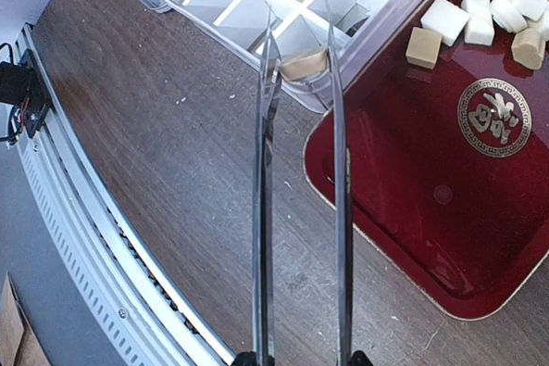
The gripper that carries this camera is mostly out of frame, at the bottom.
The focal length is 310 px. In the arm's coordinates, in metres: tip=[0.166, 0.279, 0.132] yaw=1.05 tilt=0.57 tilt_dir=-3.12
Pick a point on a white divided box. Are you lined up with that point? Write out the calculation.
White divided box: pixel (230, 6)
Spot straight below the gripper: (301, 365)
Error right in the picture ≈ -0.066 m
Error up in the picture ≈ 0.189 m
Picture right, in the arm's axes = (cos(yaw), sin(yaw)) = (cos(1.05), sin(1.05)) = (0.498, 0.867)
Picture up, in the arm's axes = (-sin(yaw), cos(yaw)) = (-0.867, 0.498)
Move = error right × picture right + error up × picture up = -0.066 × (0.498, 0.867) + 0.189 × (-0.867, 0.498) = (-0.197, 0.037) m
Target = tip + move = (0.166, 0.279) + (-0.197, 0.037) = (-0.031, 0.316) m
Distance to move = √((-0.197)² + 0.037²) = 0.200 m
Lined up (within 0.02 m)? 0.200 ≥ 0.02, so no
